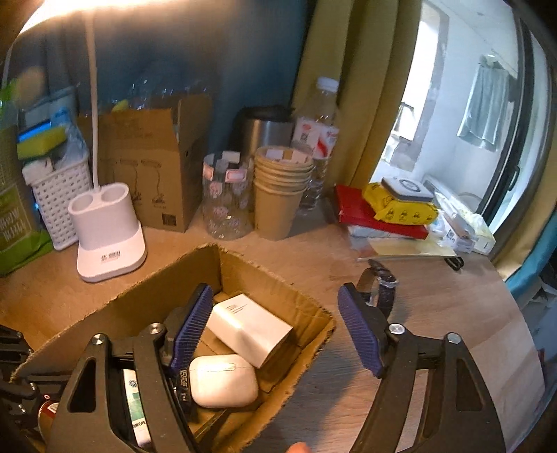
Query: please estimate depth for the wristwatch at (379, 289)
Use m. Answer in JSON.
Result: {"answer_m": 0.178}
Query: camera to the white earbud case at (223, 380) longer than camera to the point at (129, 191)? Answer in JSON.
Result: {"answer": false}
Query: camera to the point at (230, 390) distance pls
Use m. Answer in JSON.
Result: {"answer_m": 0.119}
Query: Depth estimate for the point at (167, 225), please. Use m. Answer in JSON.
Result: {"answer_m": 0.275}
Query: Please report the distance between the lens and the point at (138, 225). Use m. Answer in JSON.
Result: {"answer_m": 0.254}
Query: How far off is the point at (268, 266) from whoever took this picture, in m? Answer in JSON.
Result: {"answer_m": 0.261}
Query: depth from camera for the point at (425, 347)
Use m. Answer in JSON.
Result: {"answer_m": 0.060}
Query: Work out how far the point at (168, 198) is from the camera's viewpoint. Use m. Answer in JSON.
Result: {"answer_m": 0.250}
